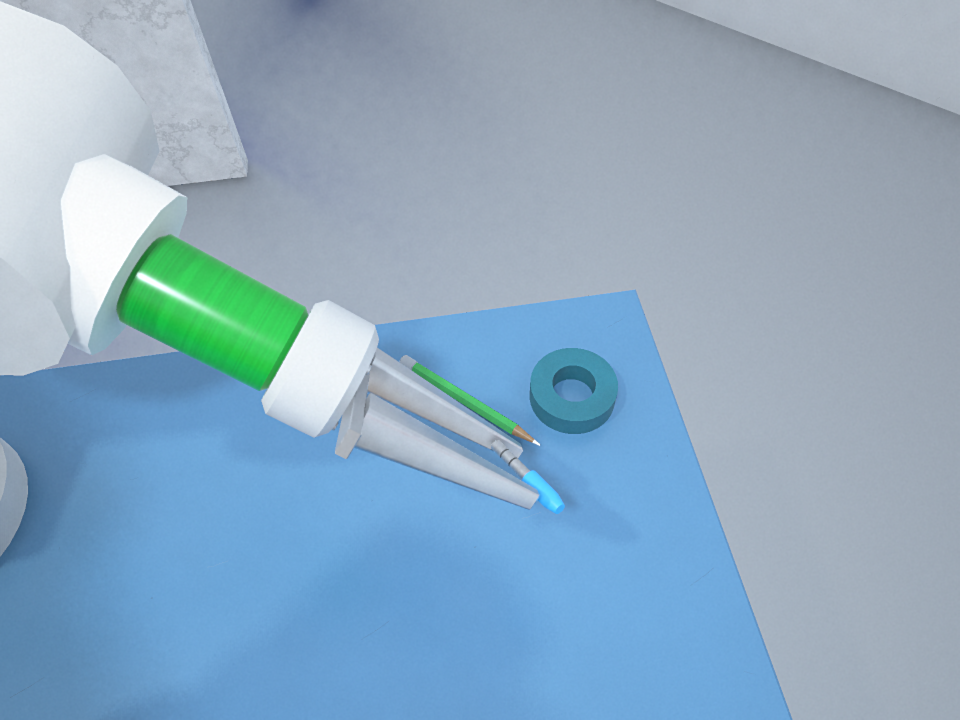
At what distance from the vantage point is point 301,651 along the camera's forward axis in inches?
17.64

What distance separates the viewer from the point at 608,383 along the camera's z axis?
1.748ft

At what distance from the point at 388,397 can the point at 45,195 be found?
181mm

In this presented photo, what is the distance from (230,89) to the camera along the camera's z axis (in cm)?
228.6

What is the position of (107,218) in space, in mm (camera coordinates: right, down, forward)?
(-150, -57, 292)

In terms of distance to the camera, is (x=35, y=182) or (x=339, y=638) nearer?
(x=35, y=182)

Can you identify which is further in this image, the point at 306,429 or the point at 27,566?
the point at 27,566

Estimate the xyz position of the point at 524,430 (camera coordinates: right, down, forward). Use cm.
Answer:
(3.2, 5.1, 52.6)

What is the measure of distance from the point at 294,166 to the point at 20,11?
1841 mm

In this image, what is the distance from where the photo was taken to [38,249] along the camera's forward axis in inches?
10.77

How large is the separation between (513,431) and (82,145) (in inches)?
12.82

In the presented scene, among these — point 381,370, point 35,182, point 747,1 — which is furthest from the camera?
point 747,1

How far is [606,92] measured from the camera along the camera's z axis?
223.2 centimetres

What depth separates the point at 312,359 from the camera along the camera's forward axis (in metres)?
0.32

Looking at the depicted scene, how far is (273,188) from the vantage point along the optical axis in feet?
6.62

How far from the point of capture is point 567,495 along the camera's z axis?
503 mm
